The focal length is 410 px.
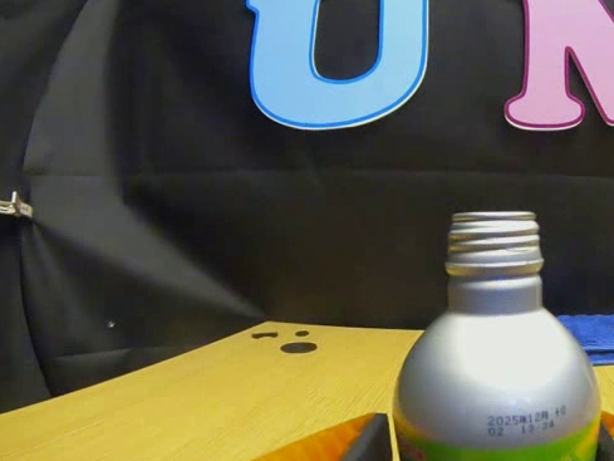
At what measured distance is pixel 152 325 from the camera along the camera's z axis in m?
0.708

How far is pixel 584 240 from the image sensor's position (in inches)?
16.72

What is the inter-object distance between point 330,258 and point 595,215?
0.362 meters

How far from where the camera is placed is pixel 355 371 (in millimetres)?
426

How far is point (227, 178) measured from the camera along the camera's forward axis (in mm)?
602

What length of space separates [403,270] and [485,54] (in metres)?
0.336

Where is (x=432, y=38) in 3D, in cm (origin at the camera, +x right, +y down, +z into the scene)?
(13.4, -27.7, 44.8)

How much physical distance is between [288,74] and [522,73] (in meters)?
0.311

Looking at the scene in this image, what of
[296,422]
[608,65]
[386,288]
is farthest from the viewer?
[386,288]

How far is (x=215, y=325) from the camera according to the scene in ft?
2.145

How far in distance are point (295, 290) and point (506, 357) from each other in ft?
1.719

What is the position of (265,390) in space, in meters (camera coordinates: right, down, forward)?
(-0.057, 0.179, 0.395)

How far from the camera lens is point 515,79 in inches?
16.42

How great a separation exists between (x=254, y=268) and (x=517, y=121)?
435 millimetres

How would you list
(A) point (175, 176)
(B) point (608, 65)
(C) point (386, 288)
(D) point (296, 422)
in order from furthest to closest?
(A) point (175, 176), (C) point (386, 288), (B) point (608, 65), (D) point (296, 422)

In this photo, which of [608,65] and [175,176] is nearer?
[608,65]

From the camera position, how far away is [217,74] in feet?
1.902

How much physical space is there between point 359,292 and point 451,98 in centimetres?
31.5

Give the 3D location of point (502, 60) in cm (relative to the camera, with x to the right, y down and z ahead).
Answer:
(21.9, -24.2, 41.8)

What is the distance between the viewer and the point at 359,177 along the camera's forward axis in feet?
1.718

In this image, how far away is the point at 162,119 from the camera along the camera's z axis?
2.090 feet

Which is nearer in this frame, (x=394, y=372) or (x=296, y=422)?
(x=296, y=422)

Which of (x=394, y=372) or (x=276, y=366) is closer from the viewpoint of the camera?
(x=394, y=372)
